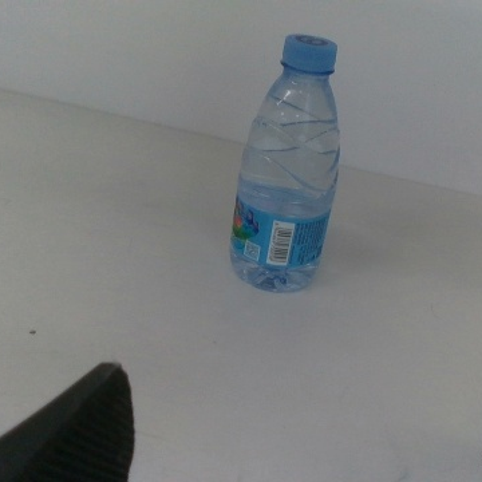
Input: Tell me how much farther the gripper must advance to line up with the blue cap. Answer in centimeters.
Output: Moving straight along its axis, the tool tip reaches the level of the blue cap after 26.7 cm.
Input: Estimate the vertical offset, in the gripper's own frame, from the end-effector axis to the blue cap. Answer in centimeters.
Output: In the end effector frame, the vertical misalignment between the approach axis and the blue cap is 5.6 cm up.
